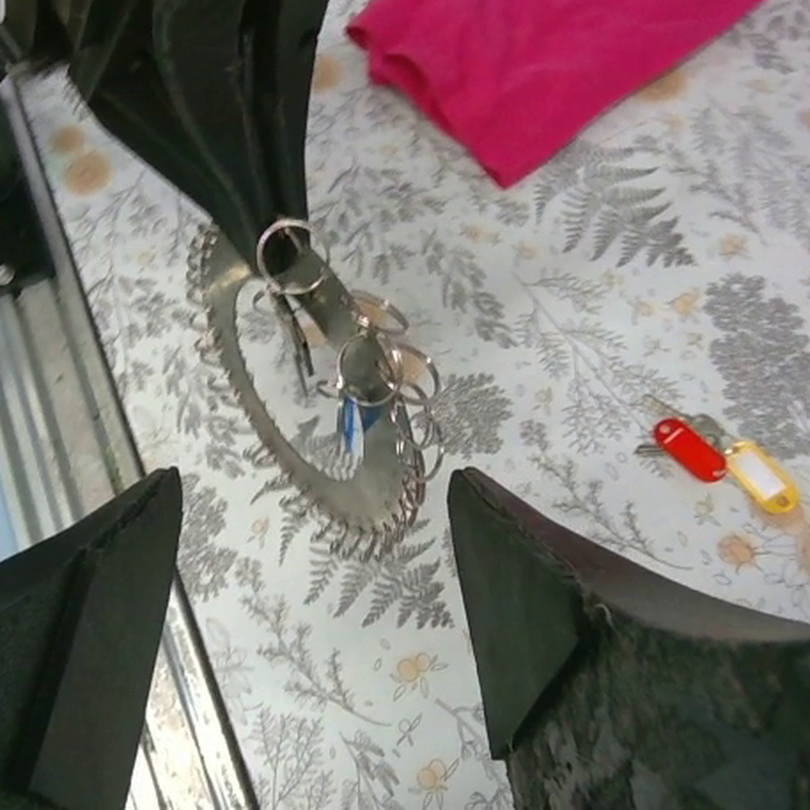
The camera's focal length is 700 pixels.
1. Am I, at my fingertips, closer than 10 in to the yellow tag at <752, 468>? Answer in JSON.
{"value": false}
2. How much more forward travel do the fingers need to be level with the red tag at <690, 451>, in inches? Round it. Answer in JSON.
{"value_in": 7}
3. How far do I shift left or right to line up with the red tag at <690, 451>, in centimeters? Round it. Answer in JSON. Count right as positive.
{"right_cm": 23}
